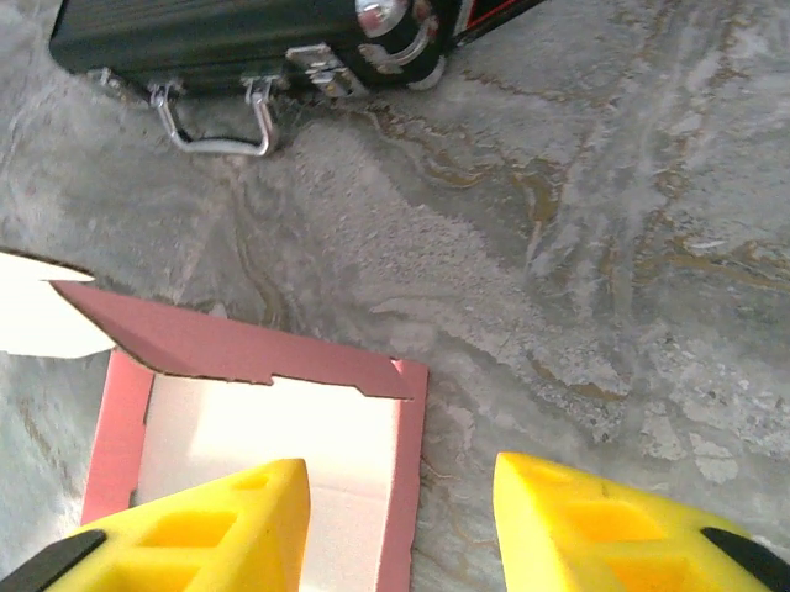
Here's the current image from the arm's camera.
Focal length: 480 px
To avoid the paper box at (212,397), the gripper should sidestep right.
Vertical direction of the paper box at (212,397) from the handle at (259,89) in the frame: down
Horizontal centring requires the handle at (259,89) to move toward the right.
